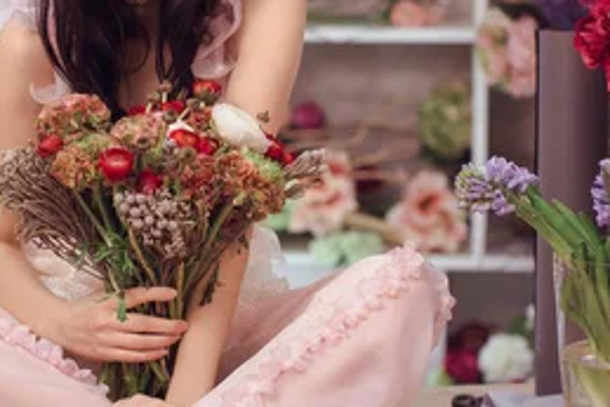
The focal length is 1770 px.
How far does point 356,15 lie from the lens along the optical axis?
408cm

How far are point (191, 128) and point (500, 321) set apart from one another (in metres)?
2.28

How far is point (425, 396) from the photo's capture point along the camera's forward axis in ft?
8.92

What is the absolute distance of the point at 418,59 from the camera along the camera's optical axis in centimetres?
414

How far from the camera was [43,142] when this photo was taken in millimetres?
1996

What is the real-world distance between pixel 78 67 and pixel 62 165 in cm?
37

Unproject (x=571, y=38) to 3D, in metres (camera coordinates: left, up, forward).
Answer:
(-0.37, 0.23, 2.46)

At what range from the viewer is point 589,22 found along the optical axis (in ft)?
6.87

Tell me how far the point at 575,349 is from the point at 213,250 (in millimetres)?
437

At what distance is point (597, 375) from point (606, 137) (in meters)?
0.52

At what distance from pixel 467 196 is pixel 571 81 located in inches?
17.9

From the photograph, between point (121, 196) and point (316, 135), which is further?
point (316, 135)

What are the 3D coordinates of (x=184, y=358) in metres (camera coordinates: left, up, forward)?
(0.14, -0.19, 2.12)

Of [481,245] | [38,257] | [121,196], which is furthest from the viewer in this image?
[481,245]

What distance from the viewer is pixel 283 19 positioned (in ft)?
7.59

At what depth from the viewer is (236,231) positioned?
2093 mm

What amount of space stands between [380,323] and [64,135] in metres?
0.45

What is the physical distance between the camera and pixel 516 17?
3.89 metres

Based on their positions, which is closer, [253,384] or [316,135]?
[253,384]

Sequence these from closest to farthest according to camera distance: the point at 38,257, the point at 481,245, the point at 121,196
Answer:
the point at 121,196 → the point at 38,257 → the point at 481,245

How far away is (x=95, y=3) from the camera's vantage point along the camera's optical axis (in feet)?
7.70

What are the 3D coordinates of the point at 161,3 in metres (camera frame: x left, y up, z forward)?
(0.19, 0.27, 2.34)

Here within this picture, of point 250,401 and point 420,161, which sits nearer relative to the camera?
point 250,401
